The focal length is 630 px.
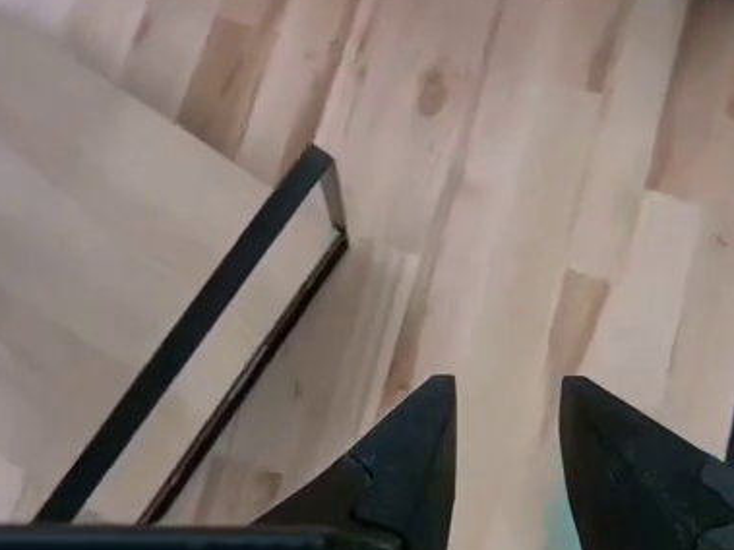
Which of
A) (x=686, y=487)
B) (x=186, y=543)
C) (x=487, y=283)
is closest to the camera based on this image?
(x=186, y=543)

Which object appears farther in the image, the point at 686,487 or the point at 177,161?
the point at 177,161

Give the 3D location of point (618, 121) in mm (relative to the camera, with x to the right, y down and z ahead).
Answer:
(173, -107, 415)

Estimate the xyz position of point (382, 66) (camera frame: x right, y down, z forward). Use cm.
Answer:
(1.2, -13.9, 42.8)

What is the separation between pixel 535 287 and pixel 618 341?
0.215 feet

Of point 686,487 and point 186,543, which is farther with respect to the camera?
point 686,487

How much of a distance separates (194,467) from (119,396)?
0.222ft

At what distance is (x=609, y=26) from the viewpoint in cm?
42.6

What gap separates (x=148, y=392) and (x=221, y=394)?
0.14 m

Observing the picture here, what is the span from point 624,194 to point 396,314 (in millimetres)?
175

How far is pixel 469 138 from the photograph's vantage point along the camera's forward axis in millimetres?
418

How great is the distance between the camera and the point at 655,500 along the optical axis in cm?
6.3

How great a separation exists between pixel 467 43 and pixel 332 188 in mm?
206

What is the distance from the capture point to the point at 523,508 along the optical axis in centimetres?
37.9

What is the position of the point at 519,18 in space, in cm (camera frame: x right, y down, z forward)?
(10.7, -17.8, 42.9)

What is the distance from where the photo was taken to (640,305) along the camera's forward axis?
39.5cm

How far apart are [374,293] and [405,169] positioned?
8.5 cm

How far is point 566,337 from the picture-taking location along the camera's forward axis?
394 millimetres

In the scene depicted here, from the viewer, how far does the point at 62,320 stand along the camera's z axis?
1.195ft

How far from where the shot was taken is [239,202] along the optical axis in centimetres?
37.1

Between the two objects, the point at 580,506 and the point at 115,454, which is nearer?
the point at 580,506

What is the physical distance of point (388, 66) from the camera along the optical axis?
42.8 cm

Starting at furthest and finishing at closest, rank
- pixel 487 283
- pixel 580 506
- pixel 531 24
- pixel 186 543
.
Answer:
pixel 531 24 → pixel 487 283 → pixel 580 506 → pixel 186 543
